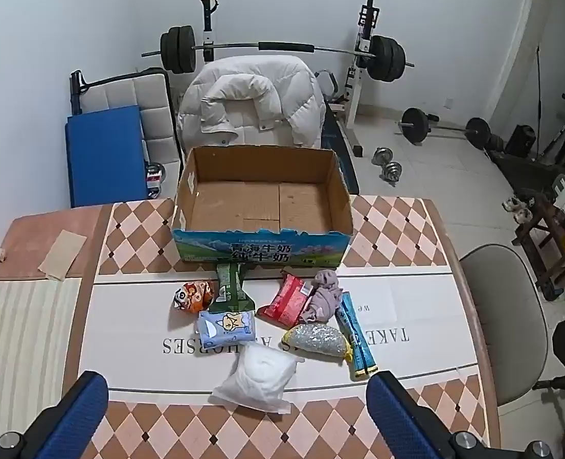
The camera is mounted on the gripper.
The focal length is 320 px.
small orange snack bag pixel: column 194, row 295
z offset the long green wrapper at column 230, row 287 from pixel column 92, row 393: 0.45 m
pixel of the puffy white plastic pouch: column 257, row 384
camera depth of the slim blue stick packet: 0.52 m
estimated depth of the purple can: no purple can in view
